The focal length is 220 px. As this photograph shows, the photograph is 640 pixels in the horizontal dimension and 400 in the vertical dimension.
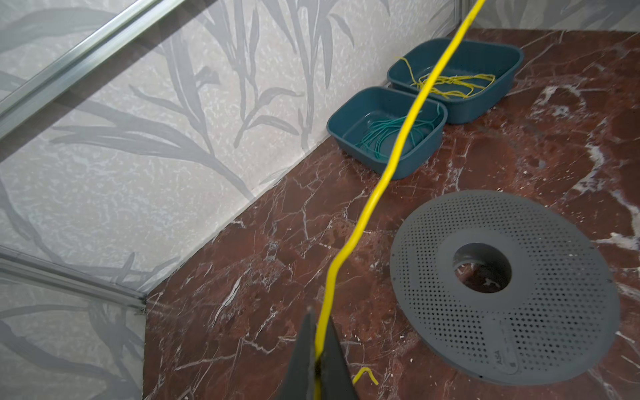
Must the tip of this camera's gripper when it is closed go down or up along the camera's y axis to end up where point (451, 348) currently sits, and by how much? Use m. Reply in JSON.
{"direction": "down", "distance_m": 0.090}

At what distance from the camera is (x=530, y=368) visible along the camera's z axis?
7.77 inches

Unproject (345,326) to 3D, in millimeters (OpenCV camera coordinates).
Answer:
(40, 182, 342)

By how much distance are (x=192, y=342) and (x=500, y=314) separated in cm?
50.8

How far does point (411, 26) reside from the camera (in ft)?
2.089

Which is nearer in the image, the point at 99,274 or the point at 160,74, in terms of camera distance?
the point at 160,74

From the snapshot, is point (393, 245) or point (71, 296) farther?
point (71, 296)

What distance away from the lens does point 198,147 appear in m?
0.514

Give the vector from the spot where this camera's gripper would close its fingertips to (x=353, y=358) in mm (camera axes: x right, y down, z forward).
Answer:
(49, 158, 221)

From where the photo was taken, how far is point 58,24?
336 millimetres

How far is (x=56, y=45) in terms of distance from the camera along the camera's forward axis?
0.344 m

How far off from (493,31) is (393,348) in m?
0.742

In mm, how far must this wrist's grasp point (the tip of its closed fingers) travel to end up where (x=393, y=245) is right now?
240

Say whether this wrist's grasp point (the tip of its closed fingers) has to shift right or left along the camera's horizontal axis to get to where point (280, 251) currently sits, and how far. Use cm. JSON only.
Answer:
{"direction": "left", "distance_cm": 8.1}

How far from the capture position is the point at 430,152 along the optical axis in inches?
16.93

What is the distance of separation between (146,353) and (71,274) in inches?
9.15

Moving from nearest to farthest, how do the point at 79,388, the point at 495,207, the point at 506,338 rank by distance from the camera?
the point at 506,338 < the point at 495,207 < the point at 79,388

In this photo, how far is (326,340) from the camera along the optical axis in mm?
77

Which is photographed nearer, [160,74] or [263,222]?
[160,74]

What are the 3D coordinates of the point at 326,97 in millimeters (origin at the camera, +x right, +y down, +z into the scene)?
(20, -259, 612)

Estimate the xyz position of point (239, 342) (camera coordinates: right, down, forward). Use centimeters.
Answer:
(-14.2, 23.9, 40.1)

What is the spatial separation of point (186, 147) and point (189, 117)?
63 mm

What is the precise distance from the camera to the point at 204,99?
1.562 ft

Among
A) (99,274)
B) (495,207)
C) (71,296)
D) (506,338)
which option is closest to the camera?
(506,338)

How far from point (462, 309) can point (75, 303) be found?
74.1cm

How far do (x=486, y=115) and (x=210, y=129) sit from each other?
0.582 m

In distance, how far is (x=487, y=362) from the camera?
0.212 meters
